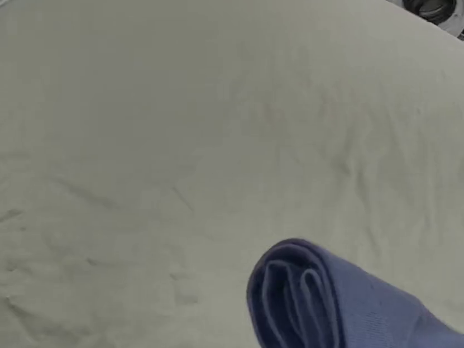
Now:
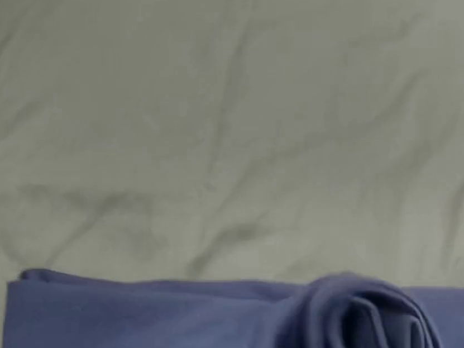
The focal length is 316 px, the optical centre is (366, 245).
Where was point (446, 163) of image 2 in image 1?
out of view
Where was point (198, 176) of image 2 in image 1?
out of view
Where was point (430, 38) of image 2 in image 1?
out of view
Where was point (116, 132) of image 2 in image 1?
[456, 275]
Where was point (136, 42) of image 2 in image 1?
[443, 218]
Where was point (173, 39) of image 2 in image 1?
[458, 220]
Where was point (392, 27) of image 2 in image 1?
out of view
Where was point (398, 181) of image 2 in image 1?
out of view
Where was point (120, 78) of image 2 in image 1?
[446, 243]
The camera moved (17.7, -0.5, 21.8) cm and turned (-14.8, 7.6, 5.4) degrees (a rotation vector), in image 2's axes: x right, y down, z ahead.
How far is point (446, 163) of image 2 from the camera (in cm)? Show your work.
Match in image 1: out of view, so can't triangulate
Depth ~ 23.6 cm
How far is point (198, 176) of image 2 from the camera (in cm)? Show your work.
Match in image 1: out of view, so can't triangulate
Depth ~ 13.9 cm
